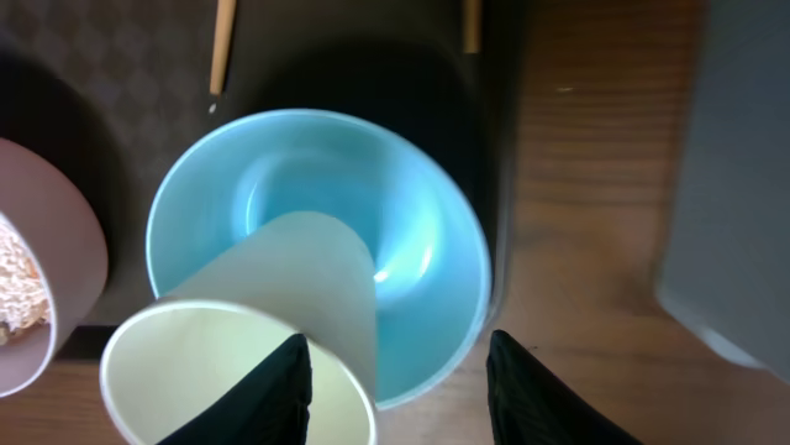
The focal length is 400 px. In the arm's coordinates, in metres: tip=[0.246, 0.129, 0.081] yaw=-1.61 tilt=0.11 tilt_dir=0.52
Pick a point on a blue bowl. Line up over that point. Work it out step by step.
Blue bowl: at (291, 160)
Where the gripper would land: (404, 237)
Offset right in the image ≈ -0.046 m
Offset up in the image ≈ 0.034 m
Image right, in the arm's axes = (cos(yaw), sin(yaw)) = (cos(-1.61), sin(-1.61)) = (-0.039, -0.999)
Image up, in the arm's axes = (-sin(yaw), cos(yaw)) = (0.999, -0.039)
Move = offset right * image right + offset up * image up = -0.046 * (-0.039, -0.999) + 0.034 * (0.999, -0.039) = (0.036, 0.045) m
Goal = tip + move = (0.246, 0.129) + (0.036, 0.045) = (0.282, 0.174) m
Length of the move = sqrt(0.036^2 + 0.045^2) = 0.058 m
Already lined up (within 0.02 m)? 0.058 >= 0.02, so no
